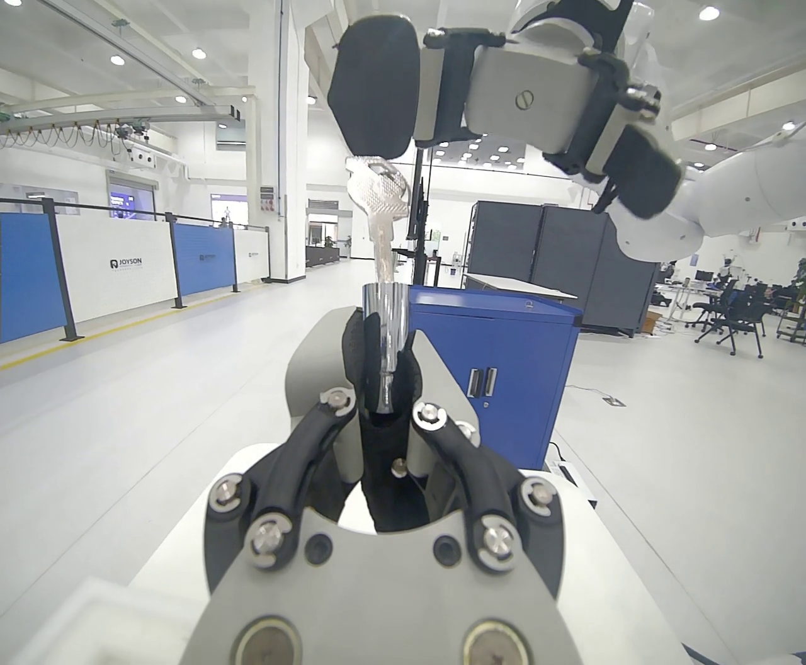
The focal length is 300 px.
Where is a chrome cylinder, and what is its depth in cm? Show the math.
Location: (385, 303)
Opposite edges: (385, 283), (385, 413)
Size in the image = 413 - 283 = 130 px
Physical size ≈ 4.9 cm
Distance = focal length × physical size / size in the image = 300 × 4.9 / 130 = 11.3 cm
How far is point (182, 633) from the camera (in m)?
0.24
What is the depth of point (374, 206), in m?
0.12
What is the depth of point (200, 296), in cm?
457.3
